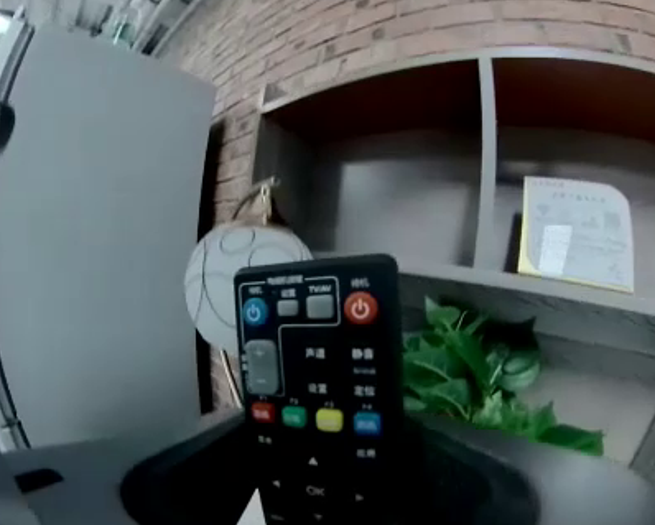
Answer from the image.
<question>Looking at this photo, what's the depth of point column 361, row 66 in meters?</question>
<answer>0.423 m.</answer>
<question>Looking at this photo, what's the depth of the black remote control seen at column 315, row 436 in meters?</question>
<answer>0.069 m.</answer>
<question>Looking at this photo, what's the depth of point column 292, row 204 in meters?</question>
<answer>0.435 m.</answer>
